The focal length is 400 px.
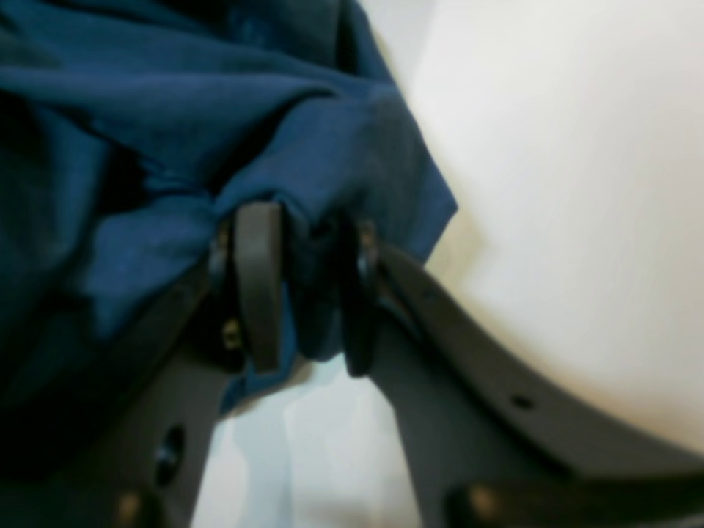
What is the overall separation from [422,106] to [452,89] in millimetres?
18

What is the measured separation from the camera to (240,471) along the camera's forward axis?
16.1cm

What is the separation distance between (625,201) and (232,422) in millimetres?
222

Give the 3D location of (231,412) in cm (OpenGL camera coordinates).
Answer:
(-5.0, -6.1, -16.0)

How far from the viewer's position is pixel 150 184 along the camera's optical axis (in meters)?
0.14

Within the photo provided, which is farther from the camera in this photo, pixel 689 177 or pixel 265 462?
pixel 689 177

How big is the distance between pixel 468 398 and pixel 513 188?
0.537ft

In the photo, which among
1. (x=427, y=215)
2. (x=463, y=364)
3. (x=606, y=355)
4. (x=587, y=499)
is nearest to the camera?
(x=587, y=499)

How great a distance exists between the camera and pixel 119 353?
6.3 cm

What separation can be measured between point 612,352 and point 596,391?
0.02 m

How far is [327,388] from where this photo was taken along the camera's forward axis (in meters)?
0.17

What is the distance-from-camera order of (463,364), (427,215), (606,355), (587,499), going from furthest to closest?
(606,355), (427,215), (463,364), (587,499)

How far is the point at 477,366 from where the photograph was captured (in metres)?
0.07

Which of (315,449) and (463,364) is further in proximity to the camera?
(315,449)

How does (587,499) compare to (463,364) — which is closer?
(587,499)

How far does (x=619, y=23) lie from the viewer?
22.6cm

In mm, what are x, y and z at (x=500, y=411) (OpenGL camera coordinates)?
(20, -20, -57)

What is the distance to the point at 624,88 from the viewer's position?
0.738ft

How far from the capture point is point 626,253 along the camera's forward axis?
0.22 metres

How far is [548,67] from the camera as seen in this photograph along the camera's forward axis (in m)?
0.21

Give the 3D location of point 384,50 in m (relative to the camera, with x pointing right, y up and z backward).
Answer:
(0.014, 0.097, -0.186)

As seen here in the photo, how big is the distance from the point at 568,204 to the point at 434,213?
0.304 ft

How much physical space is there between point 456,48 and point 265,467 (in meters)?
0.21
